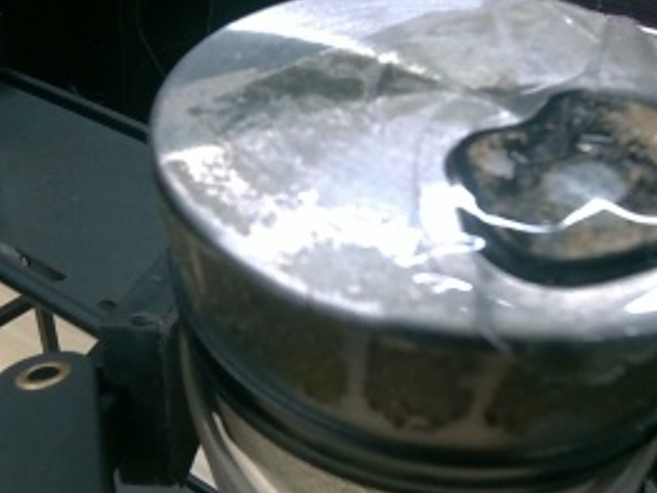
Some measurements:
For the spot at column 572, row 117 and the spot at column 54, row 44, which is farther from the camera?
the spot at column 54, row 44
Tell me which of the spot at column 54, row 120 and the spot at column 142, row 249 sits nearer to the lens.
the spot at column 142, row 249
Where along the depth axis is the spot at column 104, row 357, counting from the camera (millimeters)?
75 mm
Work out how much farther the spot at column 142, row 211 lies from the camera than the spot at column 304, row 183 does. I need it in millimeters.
179 mm
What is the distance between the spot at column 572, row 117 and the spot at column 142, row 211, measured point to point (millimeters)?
202 mm
